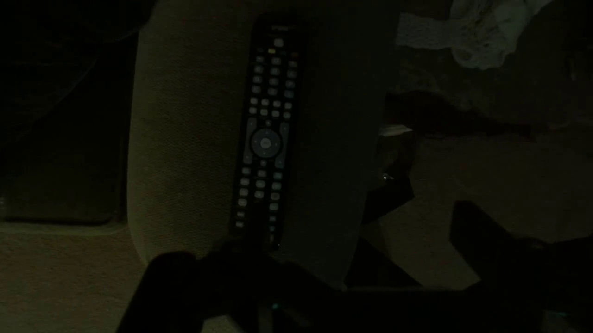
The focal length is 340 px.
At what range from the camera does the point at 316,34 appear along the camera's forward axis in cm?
32.3

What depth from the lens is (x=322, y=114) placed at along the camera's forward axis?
0.335 m

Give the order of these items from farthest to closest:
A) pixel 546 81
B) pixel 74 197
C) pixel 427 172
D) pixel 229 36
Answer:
pixel 427 172 → pixel 546 81 → pixel 74 197 → pixel 229 36

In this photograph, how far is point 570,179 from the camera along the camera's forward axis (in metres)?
1.273

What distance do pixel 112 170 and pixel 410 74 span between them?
443mm

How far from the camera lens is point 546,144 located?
48.40 inches

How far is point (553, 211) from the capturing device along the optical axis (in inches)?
50.31

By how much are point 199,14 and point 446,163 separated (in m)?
1.043

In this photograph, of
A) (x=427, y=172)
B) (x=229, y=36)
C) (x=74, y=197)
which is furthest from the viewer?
(x=427, y=172)

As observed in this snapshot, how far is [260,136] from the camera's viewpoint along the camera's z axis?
0.315 m

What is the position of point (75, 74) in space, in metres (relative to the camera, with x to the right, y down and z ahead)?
(-0.252, -0.107, 0.387)

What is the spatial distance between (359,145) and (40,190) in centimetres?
40.9

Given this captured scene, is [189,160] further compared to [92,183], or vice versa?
[92,183]

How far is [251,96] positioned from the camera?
12.16 inches

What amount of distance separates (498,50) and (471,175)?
2.495ft

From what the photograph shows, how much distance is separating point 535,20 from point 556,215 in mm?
1044

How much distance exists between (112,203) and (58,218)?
6.7 centimetres

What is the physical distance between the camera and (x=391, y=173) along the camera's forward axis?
43.78 inches

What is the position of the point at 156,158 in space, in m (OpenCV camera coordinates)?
(-0.140, -0.009, 0.339)

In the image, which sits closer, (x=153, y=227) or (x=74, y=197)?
(x=153, y=227)

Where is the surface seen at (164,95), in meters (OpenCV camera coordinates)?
(-0.128, -0.070, 0.327)

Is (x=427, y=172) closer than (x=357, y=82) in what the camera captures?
No

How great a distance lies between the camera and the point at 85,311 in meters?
0.831
